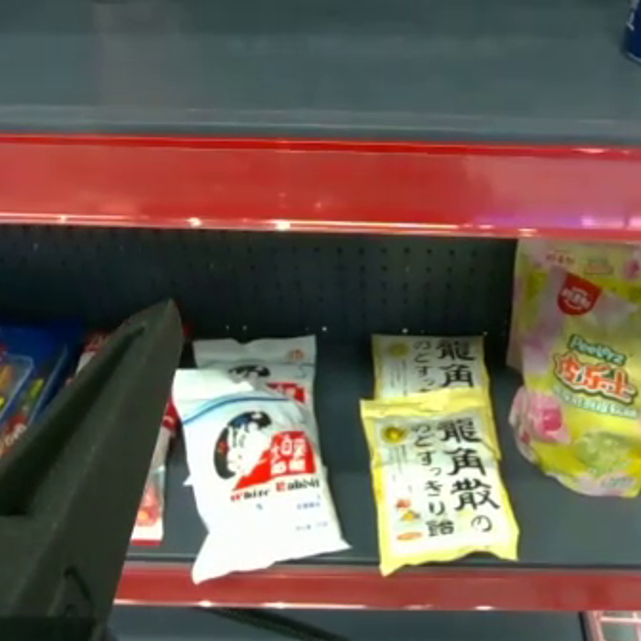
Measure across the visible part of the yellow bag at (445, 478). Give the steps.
Real size: about 10.5 cm
Opposite edges: (374, 488), (499, 472)
Size in the image = sqrt((499 - 374)^2 + (488 - 472)^2) = 126 px
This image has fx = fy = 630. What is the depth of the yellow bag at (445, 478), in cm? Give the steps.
Depth = focal length * real size / size in the image = 630 * 10.5 / 126 = 52.5 cm
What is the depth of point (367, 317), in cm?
63.4
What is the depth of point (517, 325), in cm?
59.3
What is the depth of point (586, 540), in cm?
51.3
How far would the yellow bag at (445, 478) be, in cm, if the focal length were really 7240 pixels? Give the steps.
Depth = focal length * real size / size in the image = 7240 * 10.5 / 126 = 603.3 cm
